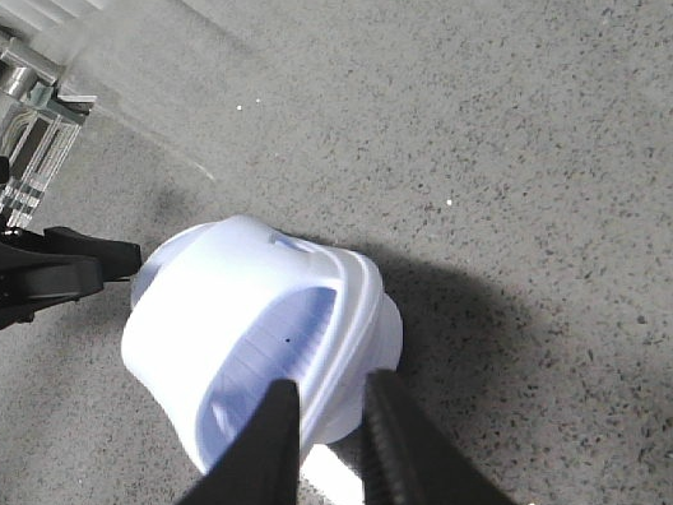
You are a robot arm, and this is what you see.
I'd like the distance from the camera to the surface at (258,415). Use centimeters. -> around 9.7 centimeters
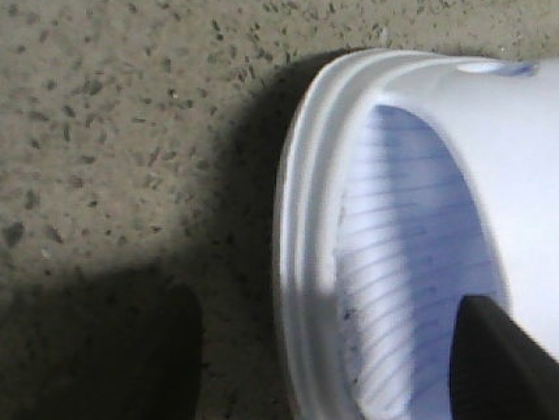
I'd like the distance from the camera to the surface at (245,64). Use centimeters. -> around 15.3 centimeters
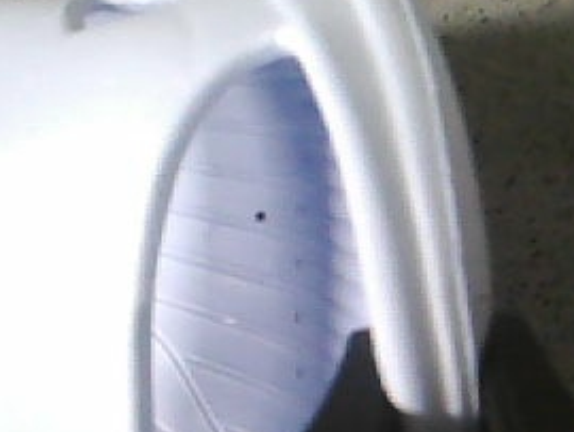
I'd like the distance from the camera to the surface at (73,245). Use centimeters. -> around 13.6 centimeters
